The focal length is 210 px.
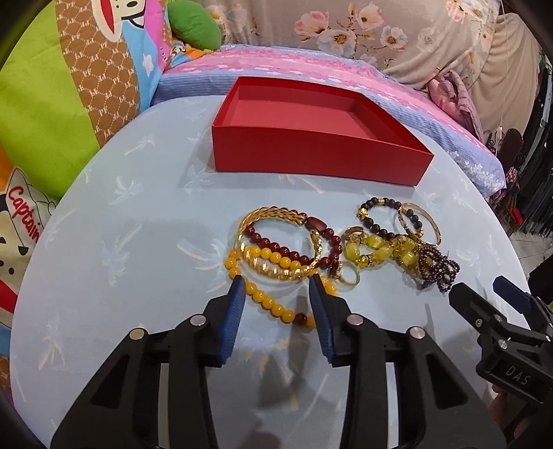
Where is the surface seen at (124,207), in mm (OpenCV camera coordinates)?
(-139, -15, 157)

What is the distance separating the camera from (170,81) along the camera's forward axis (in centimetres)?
36.8

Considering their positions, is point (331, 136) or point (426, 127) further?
point (426, 127)

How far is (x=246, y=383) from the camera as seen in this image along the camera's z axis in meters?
0.092

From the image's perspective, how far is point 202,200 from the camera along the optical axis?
174 millimetres

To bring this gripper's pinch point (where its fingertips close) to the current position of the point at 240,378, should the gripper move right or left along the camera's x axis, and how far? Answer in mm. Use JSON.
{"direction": "left", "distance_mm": 20}

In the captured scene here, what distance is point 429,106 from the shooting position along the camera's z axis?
671mm

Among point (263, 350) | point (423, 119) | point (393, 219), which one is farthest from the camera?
point (423, 119)

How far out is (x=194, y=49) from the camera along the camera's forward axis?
559 mm

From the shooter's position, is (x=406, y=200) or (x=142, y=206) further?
(x=406, y=200)

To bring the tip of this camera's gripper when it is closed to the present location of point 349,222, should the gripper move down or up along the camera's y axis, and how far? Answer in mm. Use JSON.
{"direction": "up", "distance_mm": 36}

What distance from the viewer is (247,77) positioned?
312mm

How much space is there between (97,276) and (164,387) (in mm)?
94

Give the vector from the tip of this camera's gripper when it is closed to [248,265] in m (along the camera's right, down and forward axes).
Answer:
(-0.019, -0.007, 0.010)

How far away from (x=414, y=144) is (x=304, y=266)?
0.720ft

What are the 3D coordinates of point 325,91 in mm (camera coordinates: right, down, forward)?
(93, -252, 337)

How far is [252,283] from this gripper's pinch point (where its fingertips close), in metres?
0.015

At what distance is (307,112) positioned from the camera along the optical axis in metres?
0.329

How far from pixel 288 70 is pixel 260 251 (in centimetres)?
53.9

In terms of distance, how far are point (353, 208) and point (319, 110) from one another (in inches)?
9.97

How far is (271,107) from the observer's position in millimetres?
327

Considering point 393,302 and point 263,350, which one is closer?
point 263,350

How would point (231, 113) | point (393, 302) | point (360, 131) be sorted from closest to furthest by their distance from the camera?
point (393, 302)
point (231, 113)
point (360, 131)

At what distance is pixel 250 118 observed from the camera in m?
0.287

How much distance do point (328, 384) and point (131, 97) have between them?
464mm

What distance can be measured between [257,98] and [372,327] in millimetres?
395

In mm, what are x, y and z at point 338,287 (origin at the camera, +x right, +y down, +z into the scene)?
(42, 43, 137)
